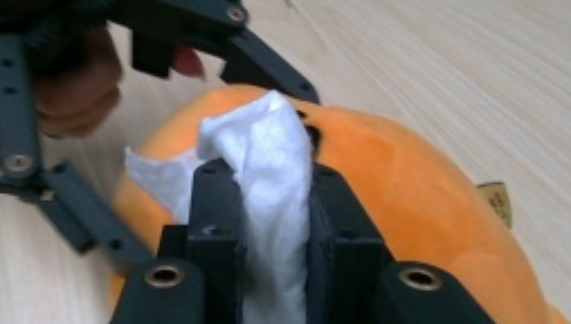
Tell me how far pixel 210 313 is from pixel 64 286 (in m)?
0.164

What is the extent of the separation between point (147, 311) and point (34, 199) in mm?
86

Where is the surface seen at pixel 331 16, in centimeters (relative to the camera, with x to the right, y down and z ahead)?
(3.2, -10.5, 36.3)

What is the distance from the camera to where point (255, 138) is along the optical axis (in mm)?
92

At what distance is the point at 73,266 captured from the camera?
0.705 feet

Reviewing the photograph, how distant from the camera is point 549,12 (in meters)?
0.372

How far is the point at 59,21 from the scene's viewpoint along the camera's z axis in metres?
0.158

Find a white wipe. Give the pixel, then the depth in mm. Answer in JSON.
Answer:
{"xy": [268, 196], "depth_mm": 87}

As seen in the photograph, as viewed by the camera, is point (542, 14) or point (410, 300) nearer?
point (410, 300)

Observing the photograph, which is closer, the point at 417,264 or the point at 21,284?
the point at 417,264

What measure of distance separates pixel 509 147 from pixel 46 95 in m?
0.234

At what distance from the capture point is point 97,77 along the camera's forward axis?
0.187 metres

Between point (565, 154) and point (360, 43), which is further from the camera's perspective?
point (360, 43)

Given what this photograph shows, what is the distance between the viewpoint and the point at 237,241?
0.235 feet

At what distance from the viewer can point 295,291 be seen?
0.087 meters

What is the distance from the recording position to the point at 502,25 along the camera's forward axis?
1.179 ft

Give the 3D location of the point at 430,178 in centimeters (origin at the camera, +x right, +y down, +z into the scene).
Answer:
(3.3, 0.4, 11.8)
